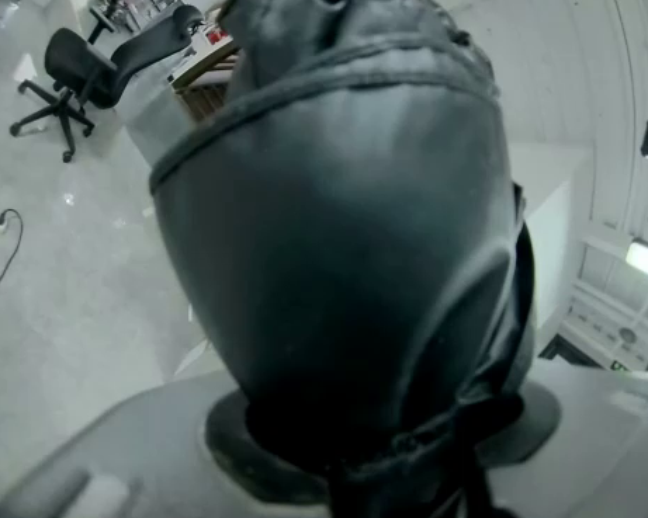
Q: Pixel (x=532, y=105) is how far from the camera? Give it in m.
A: 0.90
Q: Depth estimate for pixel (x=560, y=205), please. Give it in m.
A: 0.74
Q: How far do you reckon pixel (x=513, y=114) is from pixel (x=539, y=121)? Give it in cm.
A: 24
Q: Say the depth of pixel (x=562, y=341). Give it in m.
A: 1.62
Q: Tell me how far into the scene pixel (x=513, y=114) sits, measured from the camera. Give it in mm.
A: 1084
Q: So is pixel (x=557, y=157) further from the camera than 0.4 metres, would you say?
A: Yes
